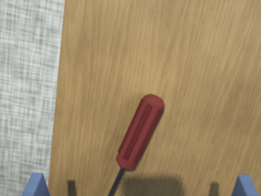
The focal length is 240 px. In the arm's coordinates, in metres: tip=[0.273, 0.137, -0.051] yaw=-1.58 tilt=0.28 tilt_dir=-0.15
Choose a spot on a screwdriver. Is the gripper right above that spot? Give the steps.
Screwdriver: at (137, 137)
Going straight down, the gripper lands at: (137, 147)
Offset right in the picture ≈ 0.000 m
Offset up in the picture ≈ 0.009 m
Picture right, in the arm's axes = (cos(yaw), sin(yaw)) = (cos(-1.58), sin(-1.58)) = (-0.009, -1.000)
Picture up, in the arm's axes = (-sin(yaw), cos(yaw)) = (1.000, -0.009)
Move = offset right · picture right + offset up · picture up = 0.000 · (-0.009, -1.000) + 0.009 · (1.000, -0.009) = (0.009, 0.000) m
Target = tip + move = (0.273, 0.137) + (0.009, 0.000) = (0.282, 0.137) m
Distance to move = √(0.009² + 0.000²) = 0.009 m
Lined up (within 0.02 m)? 0.009 < 0.02, so yes
